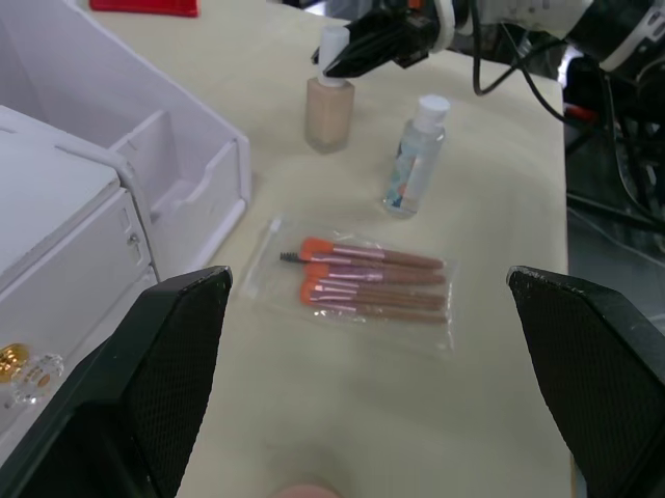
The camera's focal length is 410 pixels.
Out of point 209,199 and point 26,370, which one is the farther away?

point 209,199

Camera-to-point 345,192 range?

about 0.379 metres

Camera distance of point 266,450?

about 0.221 metres

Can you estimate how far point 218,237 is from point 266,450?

about 0.147 metres

